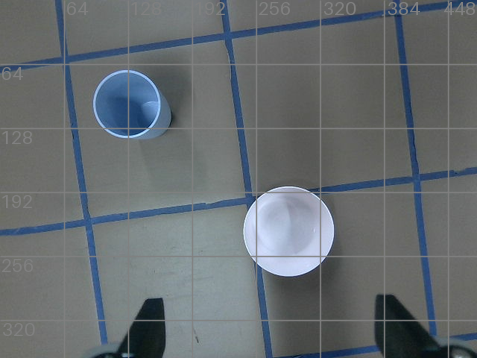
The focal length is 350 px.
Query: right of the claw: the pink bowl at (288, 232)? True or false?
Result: true
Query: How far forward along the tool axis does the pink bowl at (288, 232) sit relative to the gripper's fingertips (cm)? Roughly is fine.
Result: 34 cm
